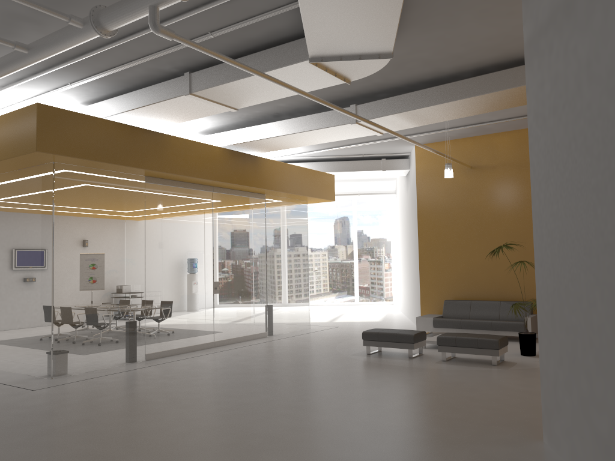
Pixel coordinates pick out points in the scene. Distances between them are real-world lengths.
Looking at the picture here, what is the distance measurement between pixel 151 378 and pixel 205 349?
2.66 m

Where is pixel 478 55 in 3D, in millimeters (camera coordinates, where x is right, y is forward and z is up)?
(2394, 7462, 2453)

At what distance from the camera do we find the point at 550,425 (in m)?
4.59

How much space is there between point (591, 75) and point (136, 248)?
765 centimetres

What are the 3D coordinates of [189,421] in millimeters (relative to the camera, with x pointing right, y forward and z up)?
(-1244, 5615, -2016)

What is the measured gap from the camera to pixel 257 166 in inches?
450

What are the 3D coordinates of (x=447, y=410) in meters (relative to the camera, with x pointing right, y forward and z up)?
(1.53, 5.81, -1.97)

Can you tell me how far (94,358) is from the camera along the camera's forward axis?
337 inches

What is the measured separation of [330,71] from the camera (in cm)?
685

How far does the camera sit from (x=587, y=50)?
3.70m

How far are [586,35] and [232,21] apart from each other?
3963 mm

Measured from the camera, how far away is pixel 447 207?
41.2 ft

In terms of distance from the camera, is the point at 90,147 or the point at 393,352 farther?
the point at 393,352

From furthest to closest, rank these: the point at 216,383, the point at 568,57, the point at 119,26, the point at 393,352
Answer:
the point at 393,352 > the point at 216,383 > the point at 119,26 > the point at 568,57

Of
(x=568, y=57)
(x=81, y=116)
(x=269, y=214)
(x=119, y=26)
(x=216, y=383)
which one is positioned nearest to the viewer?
(x=568, y=57)

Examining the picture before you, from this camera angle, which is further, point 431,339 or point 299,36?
point 431,339

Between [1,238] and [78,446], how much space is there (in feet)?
17.7

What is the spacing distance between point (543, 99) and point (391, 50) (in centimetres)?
221

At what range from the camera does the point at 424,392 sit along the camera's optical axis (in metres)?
6.64

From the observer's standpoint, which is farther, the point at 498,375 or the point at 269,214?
the point at 269,214

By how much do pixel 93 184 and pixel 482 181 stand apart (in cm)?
823

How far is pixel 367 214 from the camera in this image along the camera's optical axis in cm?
2114

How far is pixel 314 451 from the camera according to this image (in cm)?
463
